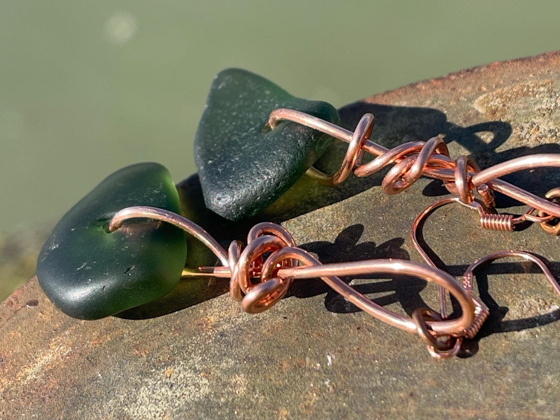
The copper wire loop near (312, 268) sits 70 mm from the camera.
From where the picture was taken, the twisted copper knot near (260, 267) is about 76 mm away.
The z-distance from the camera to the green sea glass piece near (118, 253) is 78 mm.
